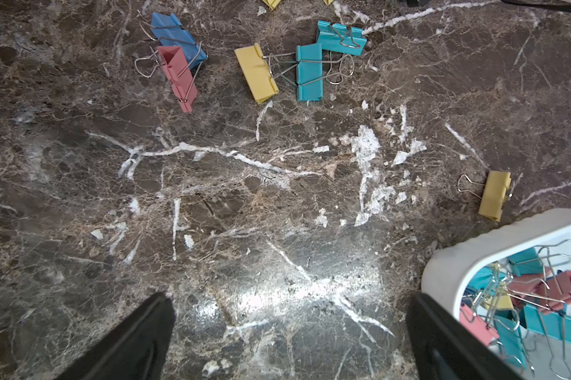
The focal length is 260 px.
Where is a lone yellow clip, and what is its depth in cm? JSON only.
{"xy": [494, 196], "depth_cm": 29.2}
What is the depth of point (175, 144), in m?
0.26
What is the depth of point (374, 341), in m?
0.28
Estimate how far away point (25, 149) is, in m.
0.24
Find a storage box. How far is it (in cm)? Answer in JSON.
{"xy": [444, 270], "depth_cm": 25.4}
